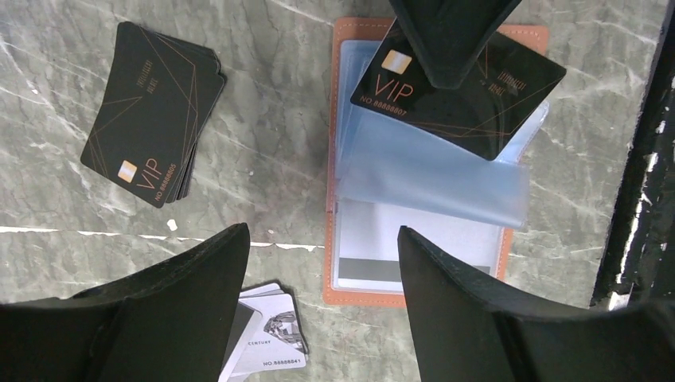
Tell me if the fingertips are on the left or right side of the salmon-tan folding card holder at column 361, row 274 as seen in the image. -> Left
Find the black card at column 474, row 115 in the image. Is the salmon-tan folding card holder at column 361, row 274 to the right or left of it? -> Left
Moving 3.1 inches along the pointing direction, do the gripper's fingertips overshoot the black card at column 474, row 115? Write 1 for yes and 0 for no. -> 1
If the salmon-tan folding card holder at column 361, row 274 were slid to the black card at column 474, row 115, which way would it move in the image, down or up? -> Up
